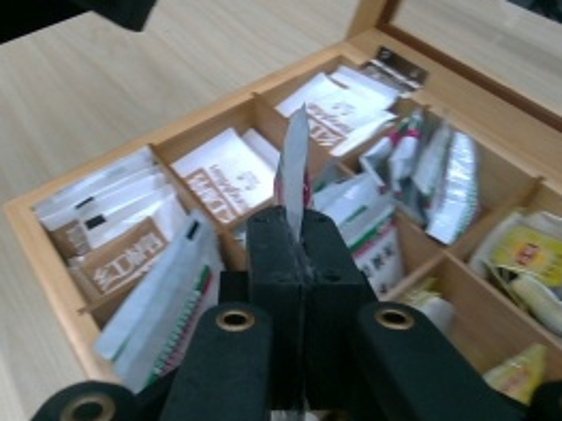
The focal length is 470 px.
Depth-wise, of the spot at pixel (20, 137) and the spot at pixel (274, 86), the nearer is the spot at pixel (274, 86).
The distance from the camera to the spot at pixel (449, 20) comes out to 47 centimetres.
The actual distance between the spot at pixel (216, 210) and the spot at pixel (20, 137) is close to 21 centimetres.
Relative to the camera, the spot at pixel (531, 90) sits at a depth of 40 centimetres.
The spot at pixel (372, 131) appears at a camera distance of 26 centimetres.
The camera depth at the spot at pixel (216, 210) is 25 centimetres.
